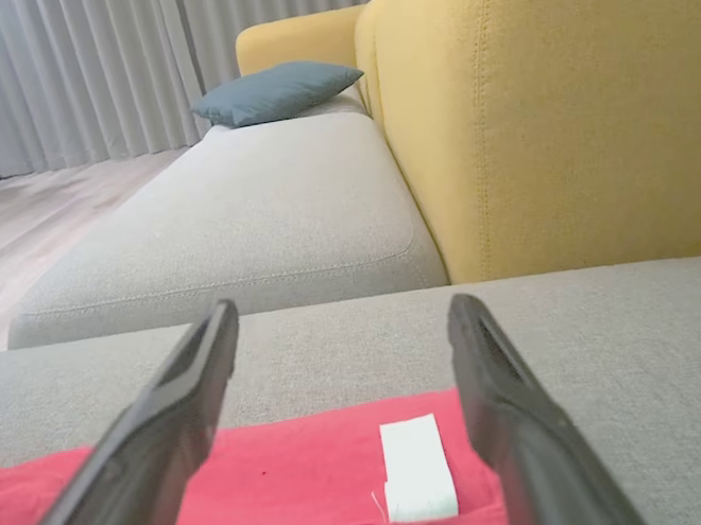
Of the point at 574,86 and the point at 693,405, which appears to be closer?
the point at 693,405

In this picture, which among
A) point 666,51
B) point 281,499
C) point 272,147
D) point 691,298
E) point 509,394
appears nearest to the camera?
point 509,394

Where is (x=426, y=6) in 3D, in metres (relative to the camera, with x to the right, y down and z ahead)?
(0.089, -0.303, 0.626)

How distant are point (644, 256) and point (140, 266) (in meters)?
0.576

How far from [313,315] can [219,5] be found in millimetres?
3529

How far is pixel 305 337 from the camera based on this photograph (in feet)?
1.269

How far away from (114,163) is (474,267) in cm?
348.3

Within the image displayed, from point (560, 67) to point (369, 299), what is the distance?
0.267 meters

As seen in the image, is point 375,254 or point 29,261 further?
point 29,261

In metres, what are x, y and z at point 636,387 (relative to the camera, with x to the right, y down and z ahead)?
(0.155, 0.068, 0.285)

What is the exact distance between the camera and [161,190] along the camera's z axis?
96.2 centimetres

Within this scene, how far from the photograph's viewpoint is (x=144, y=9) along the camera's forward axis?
337.1 cm

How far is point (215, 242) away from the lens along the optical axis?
673 mm

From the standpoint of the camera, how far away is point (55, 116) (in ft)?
11.883

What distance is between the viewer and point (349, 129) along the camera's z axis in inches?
50.04

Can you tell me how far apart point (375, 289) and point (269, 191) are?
303 mm

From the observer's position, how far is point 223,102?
1.698 meters

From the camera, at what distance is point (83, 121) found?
3638mm

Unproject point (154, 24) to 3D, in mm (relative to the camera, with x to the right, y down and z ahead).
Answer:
(-1286, -1562, 3412)

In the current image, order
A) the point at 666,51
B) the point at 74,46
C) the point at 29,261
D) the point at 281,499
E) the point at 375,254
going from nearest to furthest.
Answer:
the point at 281,499, the point at 666,51, the point at 375,254, the point at 29,261, the point at 74,46

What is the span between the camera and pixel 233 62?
3.537 m

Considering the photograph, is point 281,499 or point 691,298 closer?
point 281,499

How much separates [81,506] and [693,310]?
1.286 feet
